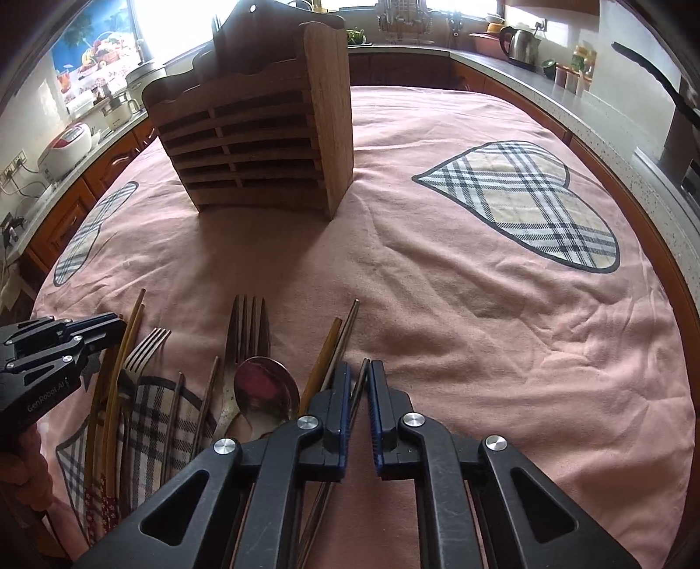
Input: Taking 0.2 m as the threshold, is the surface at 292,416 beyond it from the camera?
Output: No.
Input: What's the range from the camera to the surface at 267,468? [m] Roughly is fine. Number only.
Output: 0.06
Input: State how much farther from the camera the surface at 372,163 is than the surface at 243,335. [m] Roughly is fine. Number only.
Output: 0.09
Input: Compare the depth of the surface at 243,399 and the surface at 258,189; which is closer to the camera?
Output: surface at 243,399
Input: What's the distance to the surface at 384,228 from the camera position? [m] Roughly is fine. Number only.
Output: 0.18
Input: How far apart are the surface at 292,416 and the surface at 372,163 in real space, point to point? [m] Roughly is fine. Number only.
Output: 0.22
